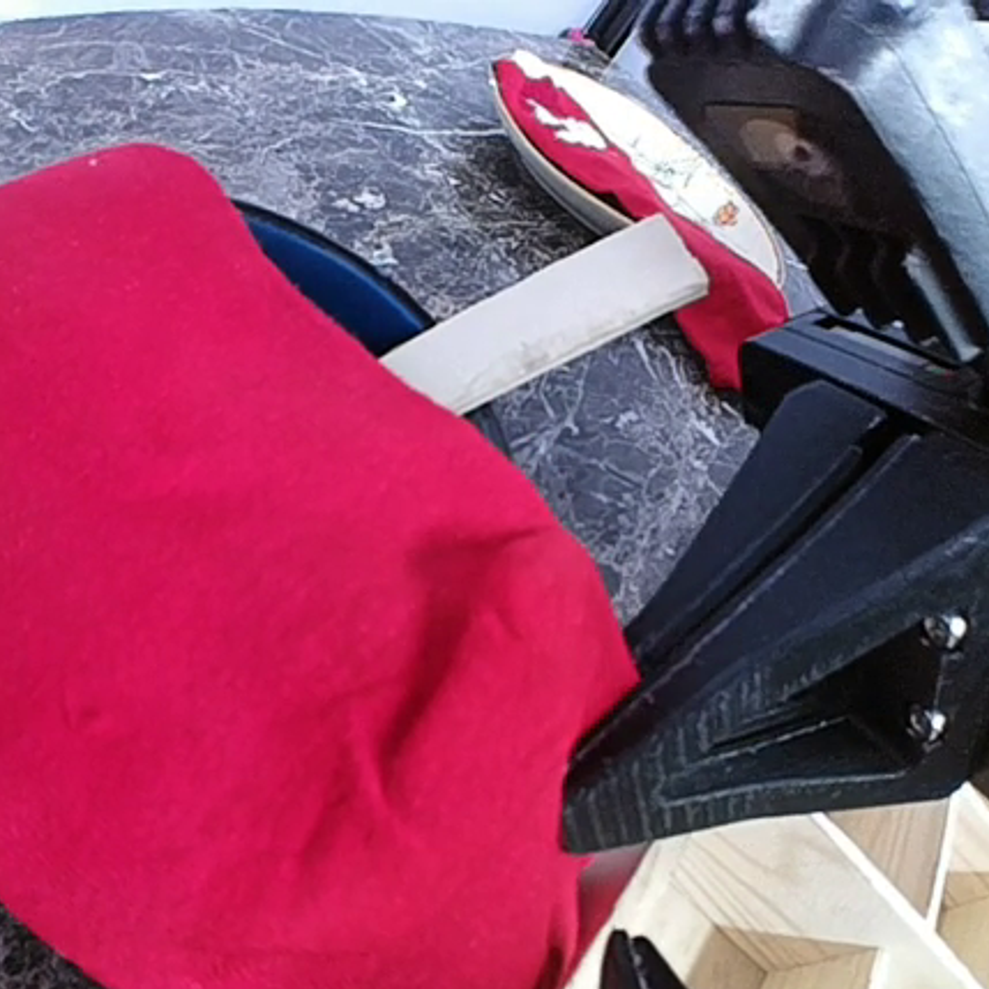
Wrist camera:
To swap the places of the pale flat strip at (545, 312) and the dark blue mug at (337, 273), which way in the image must the dark blue mug at (337, 273) move, left or right?
Answer:
Right
In standard pixel coordinates, does the pale flat strip at (545, 312) have a larger x-coordinate than the dark blue mug at (337, 273)?
Answer:
Yes
